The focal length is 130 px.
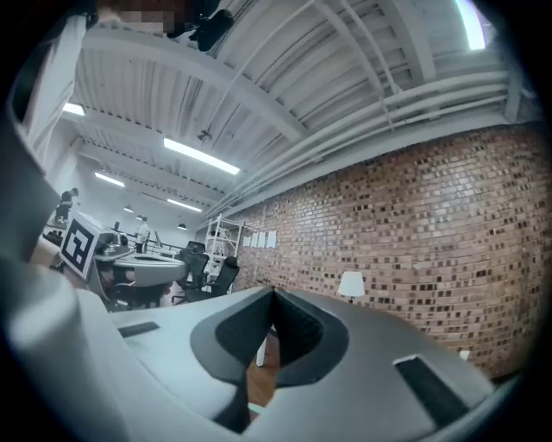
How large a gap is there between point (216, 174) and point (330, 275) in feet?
10.14

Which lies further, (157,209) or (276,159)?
(157,209)

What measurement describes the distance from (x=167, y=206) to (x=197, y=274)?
166.26 inches

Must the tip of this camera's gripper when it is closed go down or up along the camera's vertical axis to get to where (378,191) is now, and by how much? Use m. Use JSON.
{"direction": "up", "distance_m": 0.347}

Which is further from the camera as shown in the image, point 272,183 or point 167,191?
point 167,191

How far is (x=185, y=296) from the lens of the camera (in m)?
1.41

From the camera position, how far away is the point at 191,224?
4.89 meters

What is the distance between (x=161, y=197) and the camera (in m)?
3.90

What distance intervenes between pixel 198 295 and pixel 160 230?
14.462ft

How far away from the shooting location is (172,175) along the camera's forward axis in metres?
2.90

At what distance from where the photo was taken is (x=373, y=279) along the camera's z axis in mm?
920

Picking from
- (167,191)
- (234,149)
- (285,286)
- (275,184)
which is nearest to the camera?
(285,286)

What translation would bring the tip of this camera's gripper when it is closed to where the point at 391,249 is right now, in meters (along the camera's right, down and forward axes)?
(1.002, 0.191, 0.776)

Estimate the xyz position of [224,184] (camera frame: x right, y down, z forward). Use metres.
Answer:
(-1.358, -0.977, 3.288)

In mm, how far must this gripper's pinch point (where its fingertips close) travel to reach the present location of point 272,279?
1923

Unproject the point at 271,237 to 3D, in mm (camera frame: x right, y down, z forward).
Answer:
(-66, 287, 2143)

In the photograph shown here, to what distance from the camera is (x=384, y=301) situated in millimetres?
788

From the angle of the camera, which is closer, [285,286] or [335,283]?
[335,283]

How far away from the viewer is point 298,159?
63.83 inches

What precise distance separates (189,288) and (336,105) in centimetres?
327.8

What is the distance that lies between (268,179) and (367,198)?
5.189 feet

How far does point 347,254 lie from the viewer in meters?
1.18

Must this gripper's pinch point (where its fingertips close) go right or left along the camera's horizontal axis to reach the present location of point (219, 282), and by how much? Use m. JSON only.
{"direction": "left", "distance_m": 0.837}

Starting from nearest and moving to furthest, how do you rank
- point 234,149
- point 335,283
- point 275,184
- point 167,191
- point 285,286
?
point 335,283
point 285,286
point 234,149
point 275,184
point 167,191

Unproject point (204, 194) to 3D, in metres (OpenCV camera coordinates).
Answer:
(-2.035, -0.752, 3.447)

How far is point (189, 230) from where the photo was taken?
482.6 cm

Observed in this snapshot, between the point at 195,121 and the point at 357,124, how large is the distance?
7.330 ft
